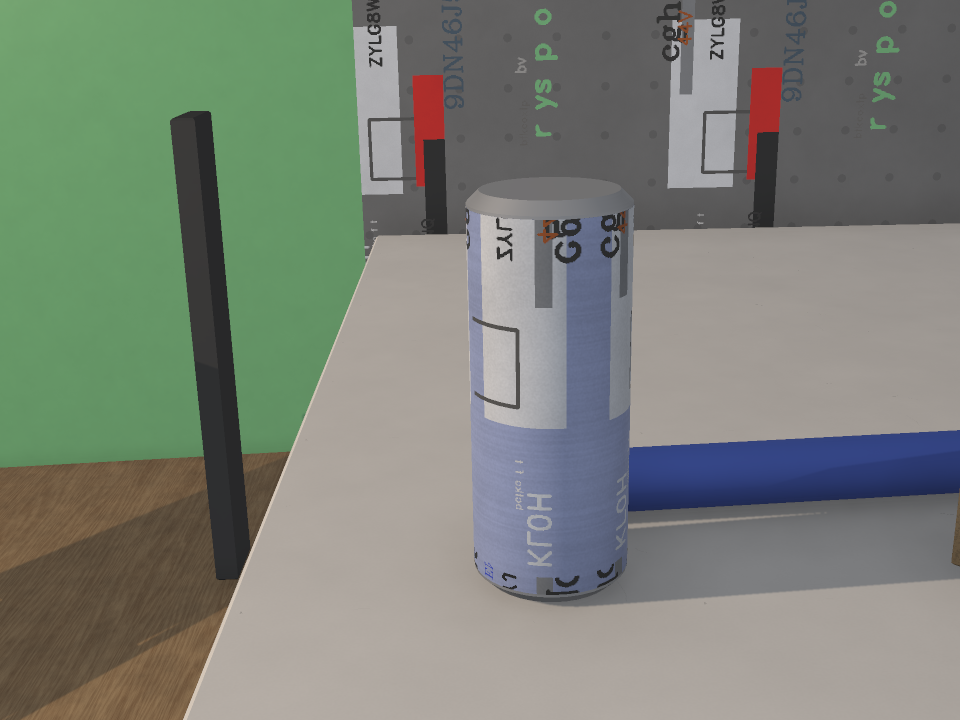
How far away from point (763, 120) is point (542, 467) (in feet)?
2.13

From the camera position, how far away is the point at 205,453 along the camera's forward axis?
2253 millimetres

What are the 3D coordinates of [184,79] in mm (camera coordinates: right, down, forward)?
(-688, -653, 2686)

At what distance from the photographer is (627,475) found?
38.4 cm

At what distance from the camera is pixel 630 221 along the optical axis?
356mm

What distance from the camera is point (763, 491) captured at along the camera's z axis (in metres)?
0.44

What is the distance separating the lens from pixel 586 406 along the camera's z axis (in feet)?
1.18

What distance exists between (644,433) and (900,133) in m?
0.54

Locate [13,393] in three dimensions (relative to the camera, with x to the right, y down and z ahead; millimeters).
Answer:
(-1162, 83, 2873)

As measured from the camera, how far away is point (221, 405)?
87.51 inches

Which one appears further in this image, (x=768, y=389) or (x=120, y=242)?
(x=120, y=242)

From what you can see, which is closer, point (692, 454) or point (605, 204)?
point (605, 204)

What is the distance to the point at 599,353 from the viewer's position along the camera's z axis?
0.36m

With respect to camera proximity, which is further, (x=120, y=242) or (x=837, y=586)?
(x=120, y=242)

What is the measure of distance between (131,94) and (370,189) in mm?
1938

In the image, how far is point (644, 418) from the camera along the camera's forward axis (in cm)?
54.3

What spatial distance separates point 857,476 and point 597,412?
134mm

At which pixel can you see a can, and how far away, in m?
[550,383], 0.355 m
